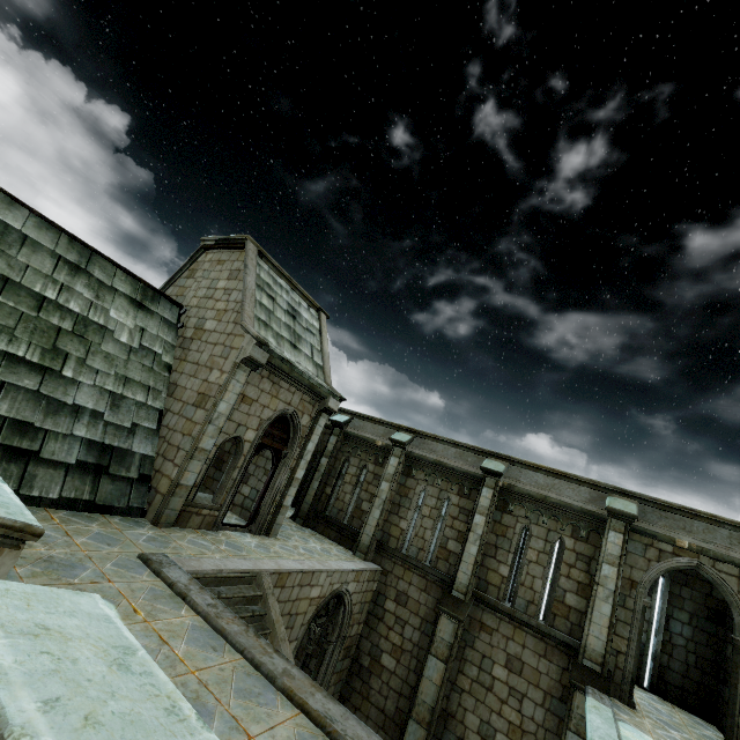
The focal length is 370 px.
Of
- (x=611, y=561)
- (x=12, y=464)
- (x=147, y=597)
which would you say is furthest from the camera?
(x=611, y=561)

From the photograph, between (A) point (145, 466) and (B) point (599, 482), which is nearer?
(A) point (145, 466)

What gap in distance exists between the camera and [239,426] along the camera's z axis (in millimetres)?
9992

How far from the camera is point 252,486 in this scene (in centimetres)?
1281

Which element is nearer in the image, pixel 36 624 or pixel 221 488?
pixel 36 624

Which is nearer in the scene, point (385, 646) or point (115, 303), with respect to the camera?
point (115, 303)

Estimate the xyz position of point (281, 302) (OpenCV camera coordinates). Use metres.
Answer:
(-2.98, -2.28, 12.48)

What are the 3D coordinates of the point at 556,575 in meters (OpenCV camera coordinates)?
(5.63, 6.19, 11.16)

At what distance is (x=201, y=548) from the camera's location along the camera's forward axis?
8219 millimetres

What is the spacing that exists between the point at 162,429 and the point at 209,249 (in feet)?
21.3

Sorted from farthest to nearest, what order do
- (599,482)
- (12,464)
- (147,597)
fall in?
(599,482)
(12,464)
(147,597)

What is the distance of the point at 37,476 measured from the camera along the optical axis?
711cm

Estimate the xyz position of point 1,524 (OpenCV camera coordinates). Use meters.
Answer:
(-2.19, 0.92, 2.20)

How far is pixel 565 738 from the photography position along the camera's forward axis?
9.11 m

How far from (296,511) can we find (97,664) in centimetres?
1528

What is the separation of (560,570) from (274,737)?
10.2 metres

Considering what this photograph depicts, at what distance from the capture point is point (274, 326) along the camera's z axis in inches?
452

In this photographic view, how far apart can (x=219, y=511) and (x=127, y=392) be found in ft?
12.7

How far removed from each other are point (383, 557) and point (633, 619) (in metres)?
7.53

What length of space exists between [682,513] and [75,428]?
1555 centimetres

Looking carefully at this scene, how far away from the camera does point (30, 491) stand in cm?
694

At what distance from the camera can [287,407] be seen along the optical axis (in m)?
11.3

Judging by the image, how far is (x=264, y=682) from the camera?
456cm
